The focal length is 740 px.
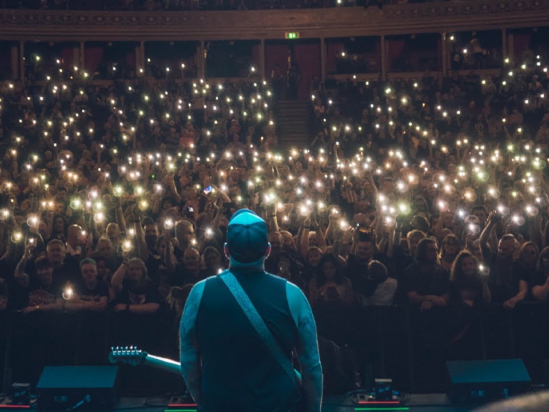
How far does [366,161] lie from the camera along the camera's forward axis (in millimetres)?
17720

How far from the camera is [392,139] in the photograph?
20.0 metres

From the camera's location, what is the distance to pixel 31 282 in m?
8.96

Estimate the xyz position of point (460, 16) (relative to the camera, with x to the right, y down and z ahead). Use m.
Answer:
(7.34, -7.51, 29.70)

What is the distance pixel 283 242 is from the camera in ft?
31.0

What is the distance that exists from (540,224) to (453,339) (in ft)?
12.4

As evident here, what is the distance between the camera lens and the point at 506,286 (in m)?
8.68

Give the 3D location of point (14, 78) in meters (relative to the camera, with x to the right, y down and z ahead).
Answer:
(-10.66, -5.22, 30.07)

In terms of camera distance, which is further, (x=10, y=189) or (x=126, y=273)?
(x=10, y=189)

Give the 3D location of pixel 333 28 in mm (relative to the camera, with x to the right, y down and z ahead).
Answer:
(2415, -7258, 30457)

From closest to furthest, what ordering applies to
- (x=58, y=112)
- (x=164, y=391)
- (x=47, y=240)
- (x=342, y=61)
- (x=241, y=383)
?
(x=241, y=383), (x=164, y=391), (x=47, y=240), (x=58, y=112), (x=342, y=61)

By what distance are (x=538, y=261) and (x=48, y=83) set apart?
19495 mm

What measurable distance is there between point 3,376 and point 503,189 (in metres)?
9.50

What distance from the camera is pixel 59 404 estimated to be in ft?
25.2

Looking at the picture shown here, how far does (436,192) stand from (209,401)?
10.5 metres

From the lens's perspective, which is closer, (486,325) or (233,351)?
(233,351)

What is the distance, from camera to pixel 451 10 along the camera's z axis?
1169 inches

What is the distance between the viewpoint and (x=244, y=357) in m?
3.61

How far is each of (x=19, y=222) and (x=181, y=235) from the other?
134 inches

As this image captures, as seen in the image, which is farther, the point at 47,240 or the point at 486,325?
the point at 47,240

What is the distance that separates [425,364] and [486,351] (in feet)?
2.23

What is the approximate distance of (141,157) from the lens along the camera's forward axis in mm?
18512

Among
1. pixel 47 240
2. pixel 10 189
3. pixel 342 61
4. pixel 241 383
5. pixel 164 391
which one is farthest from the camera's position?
pixel 342 61
